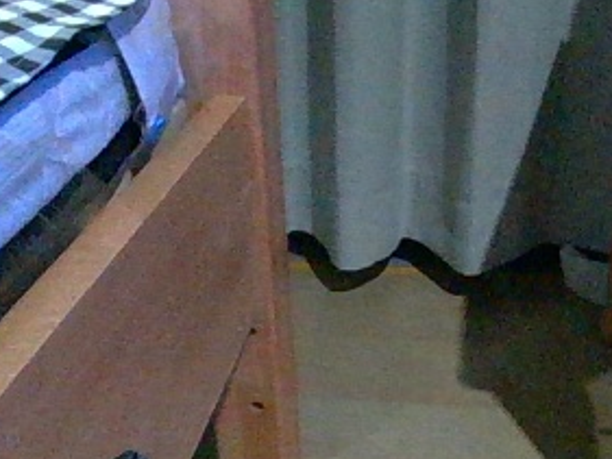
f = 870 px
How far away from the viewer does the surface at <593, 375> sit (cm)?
90.2 cm
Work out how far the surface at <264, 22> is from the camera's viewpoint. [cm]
58.3 cm
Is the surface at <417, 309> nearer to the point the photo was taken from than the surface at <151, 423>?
no
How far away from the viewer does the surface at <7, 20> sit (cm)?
39.4 cm
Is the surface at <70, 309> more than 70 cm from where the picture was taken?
no
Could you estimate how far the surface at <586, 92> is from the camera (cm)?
95.8 cm
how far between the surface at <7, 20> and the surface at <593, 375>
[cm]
71.2 cm
